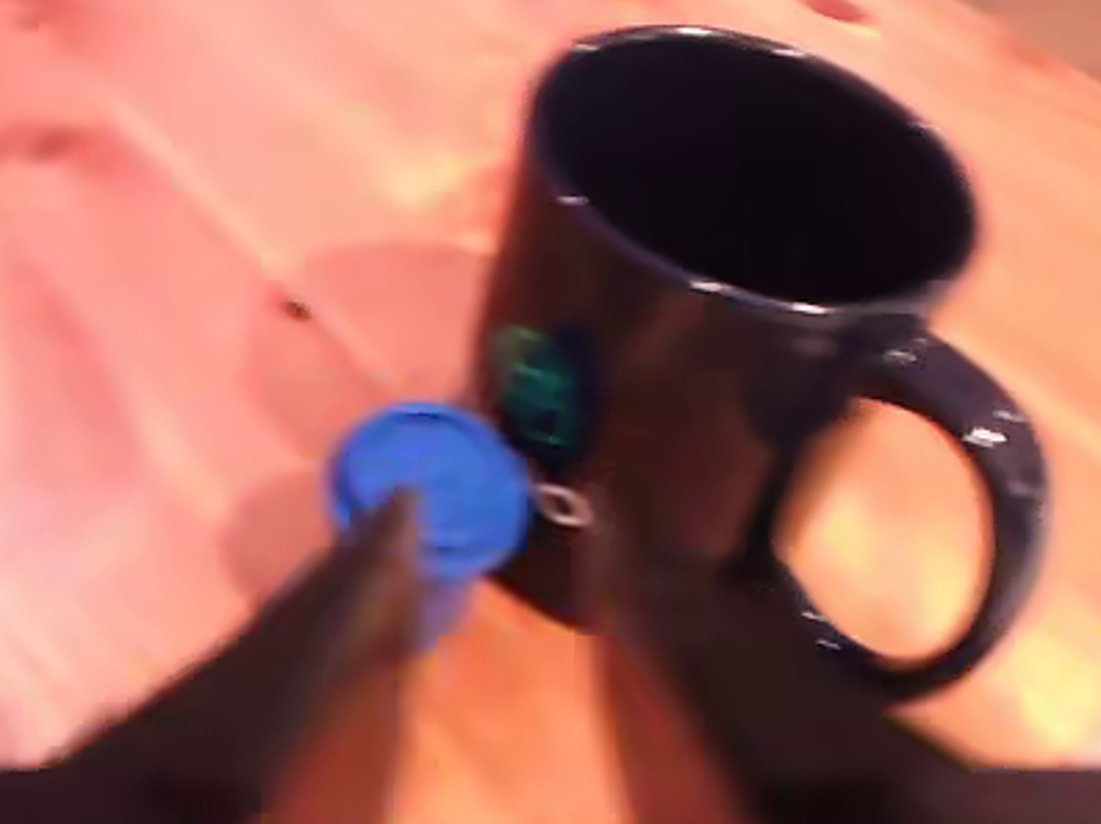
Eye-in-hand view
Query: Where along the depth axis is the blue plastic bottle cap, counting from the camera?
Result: 22.1 centimeters
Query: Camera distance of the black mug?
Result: 29.0 centimeters
